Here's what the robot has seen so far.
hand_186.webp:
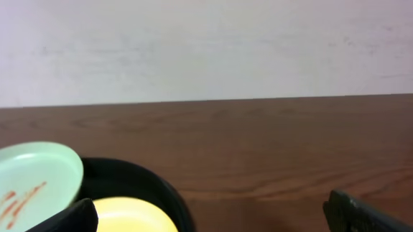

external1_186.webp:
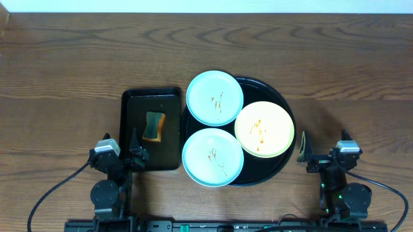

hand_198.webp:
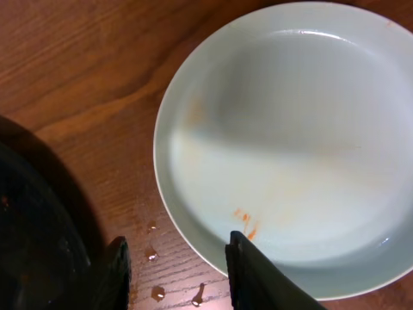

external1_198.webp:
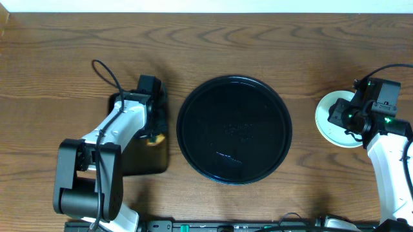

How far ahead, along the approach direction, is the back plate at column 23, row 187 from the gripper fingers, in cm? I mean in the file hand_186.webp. Around 18.7 centimetres to go.
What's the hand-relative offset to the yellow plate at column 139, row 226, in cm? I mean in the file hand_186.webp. 7.9 centimetres left, 15.0 centimetres down and 13.0 centimetres forward in the gripper frame.
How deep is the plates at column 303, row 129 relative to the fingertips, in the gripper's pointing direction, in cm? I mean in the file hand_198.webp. Approx. 11.6 centimetres.
